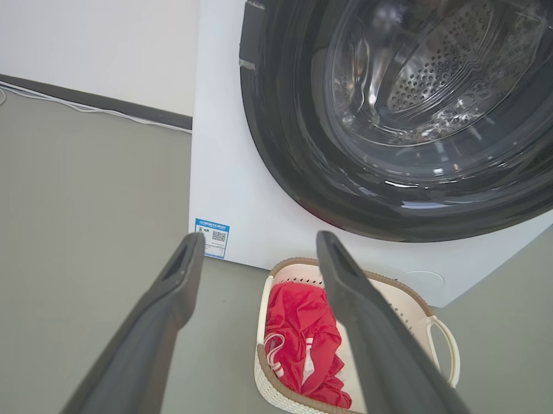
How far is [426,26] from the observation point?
33.2cm

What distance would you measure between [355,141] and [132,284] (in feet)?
1.644

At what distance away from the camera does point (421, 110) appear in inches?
15.90

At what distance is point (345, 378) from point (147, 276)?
0.429 m

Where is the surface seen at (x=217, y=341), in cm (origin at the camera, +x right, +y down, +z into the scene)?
(-11.0, 25.0, 52.0)

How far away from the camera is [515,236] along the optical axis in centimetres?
49.6

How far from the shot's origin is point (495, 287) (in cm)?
78.9

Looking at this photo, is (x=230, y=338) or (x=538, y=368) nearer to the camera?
(x=230, y=338)

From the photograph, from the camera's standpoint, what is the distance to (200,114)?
0.393m

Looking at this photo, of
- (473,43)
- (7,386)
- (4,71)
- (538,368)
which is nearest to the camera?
(473,43)

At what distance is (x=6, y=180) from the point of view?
653mm

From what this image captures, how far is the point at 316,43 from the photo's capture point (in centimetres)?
32.2

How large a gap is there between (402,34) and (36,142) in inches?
37.56

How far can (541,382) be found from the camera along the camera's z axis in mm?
622

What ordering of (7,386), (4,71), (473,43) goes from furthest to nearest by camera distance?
(4,71)
(7,386)
(473,43)

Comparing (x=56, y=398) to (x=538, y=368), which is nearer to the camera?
(x=56, y=398)

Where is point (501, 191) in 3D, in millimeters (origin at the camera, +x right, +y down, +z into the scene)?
(319, -23, 404)

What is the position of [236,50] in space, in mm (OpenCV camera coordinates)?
(-48, -188, 329)

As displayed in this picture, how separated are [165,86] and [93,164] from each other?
36.8 cm

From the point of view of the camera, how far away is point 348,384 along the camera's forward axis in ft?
1.666

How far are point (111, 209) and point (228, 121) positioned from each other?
45.5cm

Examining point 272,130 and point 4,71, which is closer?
point 272,130

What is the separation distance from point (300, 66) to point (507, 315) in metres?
0.820
